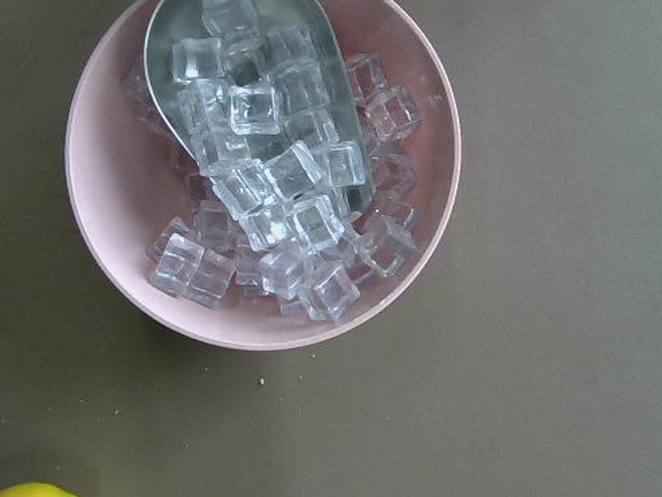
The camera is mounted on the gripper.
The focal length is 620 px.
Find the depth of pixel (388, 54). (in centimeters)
34.0

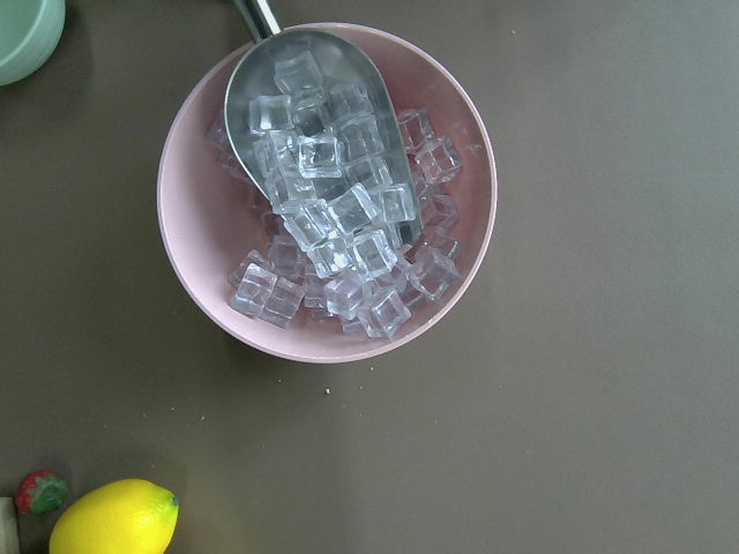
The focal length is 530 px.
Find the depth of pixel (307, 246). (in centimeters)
31.9

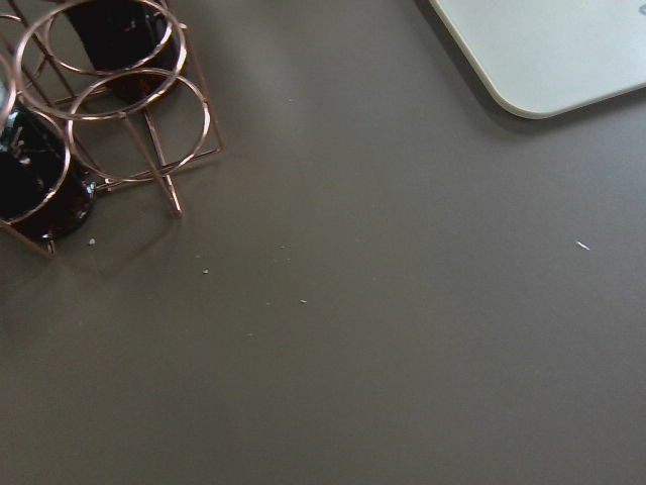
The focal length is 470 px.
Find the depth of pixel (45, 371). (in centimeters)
29.1

